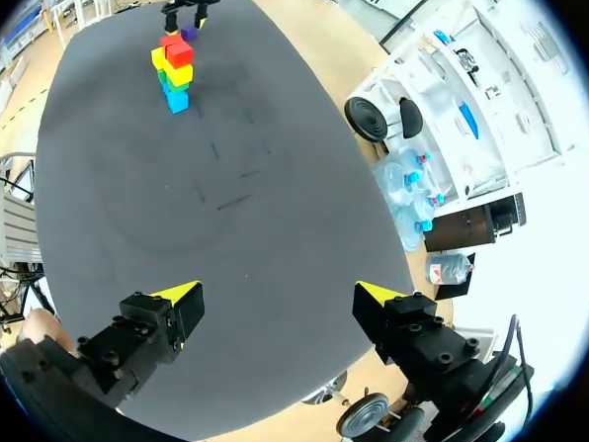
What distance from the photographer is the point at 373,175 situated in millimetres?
421

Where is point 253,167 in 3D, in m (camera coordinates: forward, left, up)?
(0.324, 0.066, 0.086)

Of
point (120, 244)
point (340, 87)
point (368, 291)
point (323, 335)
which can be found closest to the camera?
point (368, 291)

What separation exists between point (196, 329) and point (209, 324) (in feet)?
0.071

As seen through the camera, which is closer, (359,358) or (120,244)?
(120,244)

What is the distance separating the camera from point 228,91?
32.9 centimetres

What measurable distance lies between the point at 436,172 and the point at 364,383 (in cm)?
158.7

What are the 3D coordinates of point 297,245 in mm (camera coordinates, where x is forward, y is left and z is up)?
(331, -6, -39)

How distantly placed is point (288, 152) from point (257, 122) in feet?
0.263

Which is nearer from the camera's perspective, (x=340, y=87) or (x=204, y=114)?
(x=204, y=114)

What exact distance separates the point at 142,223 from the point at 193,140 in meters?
0.154

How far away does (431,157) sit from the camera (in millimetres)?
1104

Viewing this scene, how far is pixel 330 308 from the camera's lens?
0.334 m

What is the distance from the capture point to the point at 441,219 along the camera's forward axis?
134.0 cm

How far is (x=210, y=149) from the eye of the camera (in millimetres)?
301

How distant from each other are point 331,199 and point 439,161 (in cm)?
126.5

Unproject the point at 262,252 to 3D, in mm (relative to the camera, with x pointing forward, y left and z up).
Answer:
(307, 48, -47)

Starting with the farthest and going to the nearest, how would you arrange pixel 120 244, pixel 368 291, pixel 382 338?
pixel 120 244 → pixel 368 291 → pixel 382 338

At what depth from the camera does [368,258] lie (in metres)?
0.380

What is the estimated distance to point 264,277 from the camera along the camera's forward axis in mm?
302

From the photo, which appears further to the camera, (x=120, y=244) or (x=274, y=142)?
(x=274, y=142)

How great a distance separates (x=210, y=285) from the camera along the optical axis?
0.270 metres

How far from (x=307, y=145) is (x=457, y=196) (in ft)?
4.433
